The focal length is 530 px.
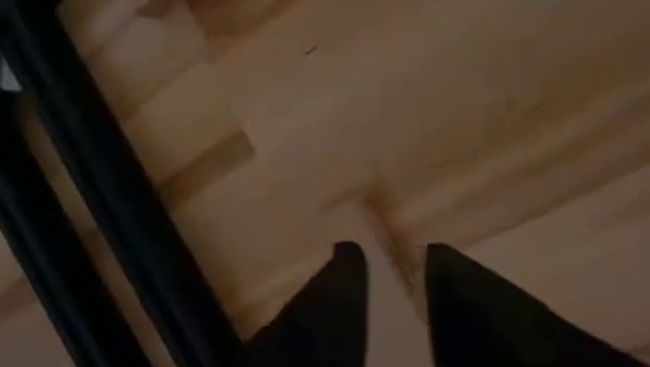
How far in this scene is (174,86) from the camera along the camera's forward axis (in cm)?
22.9

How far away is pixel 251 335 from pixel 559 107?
157 mm

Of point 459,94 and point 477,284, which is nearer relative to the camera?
point 477,284

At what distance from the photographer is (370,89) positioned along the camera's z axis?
0.643 feet

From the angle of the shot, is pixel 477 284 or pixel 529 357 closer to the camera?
pixel 529 357

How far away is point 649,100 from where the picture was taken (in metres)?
0.162

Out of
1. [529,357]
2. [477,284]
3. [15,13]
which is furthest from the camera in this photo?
[15,13]

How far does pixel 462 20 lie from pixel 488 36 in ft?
0.035

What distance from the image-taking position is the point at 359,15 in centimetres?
19.3

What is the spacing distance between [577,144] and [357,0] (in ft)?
0.302

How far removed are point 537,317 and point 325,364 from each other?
0.032 metres

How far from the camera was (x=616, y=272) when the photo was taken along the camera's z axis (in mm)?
174

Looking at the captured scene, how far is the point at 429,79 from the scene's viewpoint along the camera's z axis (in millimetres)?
187

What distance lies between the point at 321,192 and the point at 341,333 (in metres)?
0.144

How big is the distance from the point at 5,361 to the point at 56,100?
165 mm

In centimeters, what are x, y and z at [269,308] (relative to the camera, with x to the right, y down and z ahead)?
(-2.4, 5.4, 23.0)

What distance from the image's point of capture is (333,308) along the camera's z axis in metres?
0.075

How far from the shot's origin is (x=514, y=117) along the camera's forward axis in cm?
17.8

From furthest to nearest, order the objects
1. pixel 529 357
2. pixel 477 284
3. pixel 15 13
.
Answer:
pixel 15 13, pixel 477 284, pixel 529 357

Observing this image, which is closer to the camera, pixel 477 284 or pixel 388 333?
pixel 477 284

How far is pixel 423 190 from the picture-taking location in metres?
0.195

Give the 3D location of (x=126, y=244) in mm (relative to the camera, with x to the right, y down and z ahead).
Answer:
(-83, 26, 227)

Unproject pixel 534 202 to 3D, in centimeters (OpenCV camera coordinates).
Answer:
(7.3, 0.7, 18.1)
